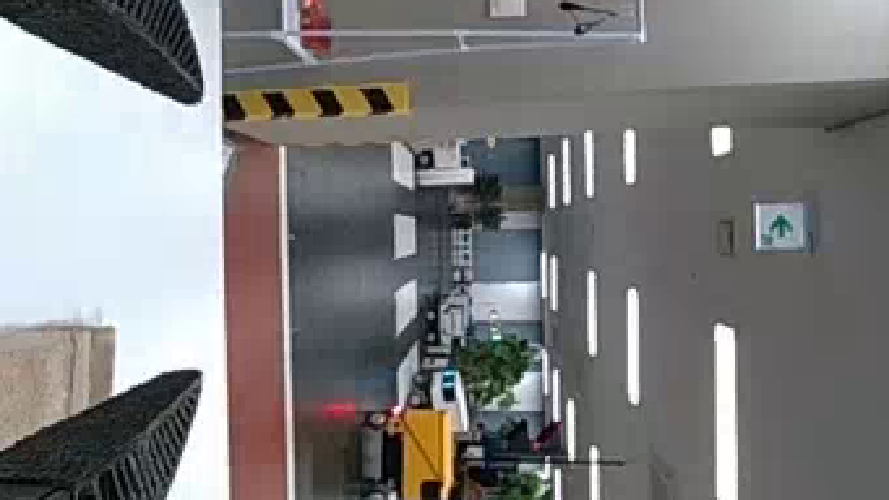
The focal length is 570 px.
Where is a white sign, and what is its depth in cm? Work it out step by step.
Location: (799, 227)
Endpoints: (754, 226), (806, 226)
Span in the image = 806 - 754 = 52 px
True span: about 24.4 cm
Depth = focal length * true span / span in the image = 570 * 24.4 / 52 = 267.5 cm
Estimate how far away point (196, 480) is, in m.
0.512
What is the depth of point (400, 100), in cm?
206.3
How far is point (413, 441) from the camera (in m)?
4.766
